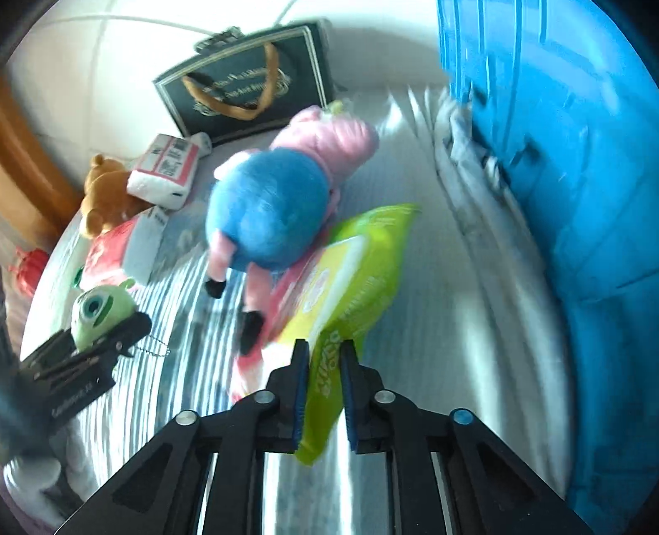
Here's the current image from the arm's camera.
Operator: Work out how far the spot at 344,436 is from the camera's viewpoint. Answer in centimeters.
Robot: About 14.3 cm.
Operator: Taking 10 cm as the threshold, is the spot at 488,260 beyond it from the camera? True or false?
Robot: True.
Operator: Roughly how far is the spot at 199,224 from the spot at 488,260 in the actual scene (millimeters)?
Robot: About 309 mm.
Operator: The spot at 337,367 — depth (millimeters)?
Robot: About 113 mm.
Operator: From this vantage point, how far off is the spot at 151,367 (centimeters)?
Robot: About 19.5 cm.
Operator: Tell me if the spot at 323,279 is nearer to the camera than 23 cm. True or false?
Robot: True.
